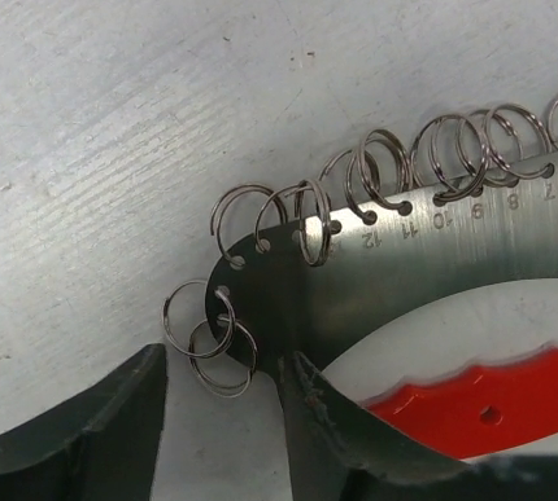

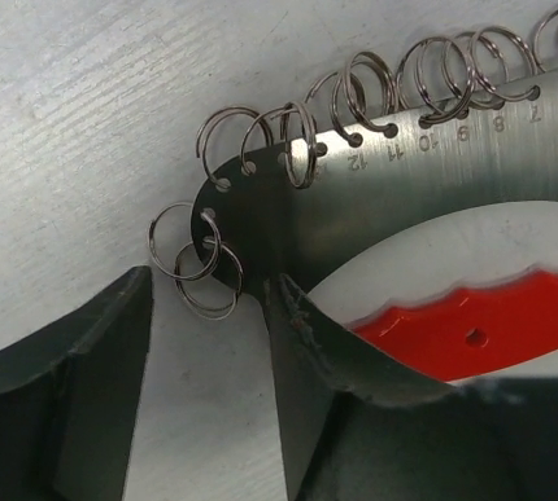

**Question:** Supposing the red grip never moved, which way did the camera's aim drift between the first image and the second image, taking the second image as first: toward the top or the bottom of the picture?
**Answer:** the top

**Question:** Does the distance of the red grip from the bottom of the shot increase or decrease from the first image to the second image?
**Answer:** increase

